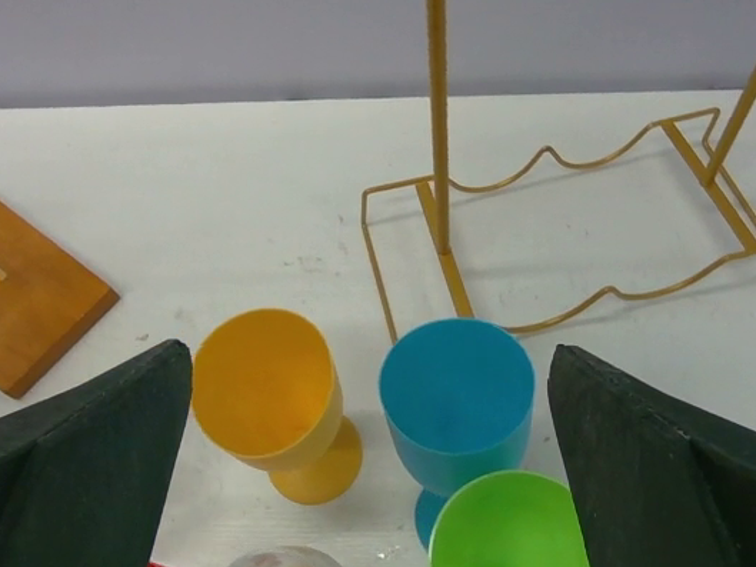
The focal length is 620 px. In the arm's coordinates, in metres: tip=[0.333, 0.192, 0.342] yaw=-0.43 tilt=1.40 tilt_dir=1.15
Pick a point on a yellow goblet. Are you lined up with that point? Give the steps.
Yellow goblet: at (265, 387)
Going straight down, the gripper lands at: (417, 542)
Offset right in the picture: about -0.083 m
Offset up in the picture: about 0.071 m
Picture right, in the arm's axes = (cos(yaw), sin(yaw)) = (cos(-0.43), sin(-0.43)) = (0.909, -0.417)
Picture up, in the arm's axes = (-sin(yaw), cos(yaw)) = (0.417, 0.909)
Move = offset right * picture right + offset up * picture up = -0.083 * (0.909, -0.417) + 0.071 * (0.417, 0.909) = (-0.046, 0.099) m
New position = tip + move = (0.333, 0.192) + (-0.046, 0.099) = (0.287, 0.291) m
Length of the move = sqrt((-0.046)^2 + 0.099^2) = 0.109 m
Lined up (within 0.02 m)? 0.109 >= 0.02, so no
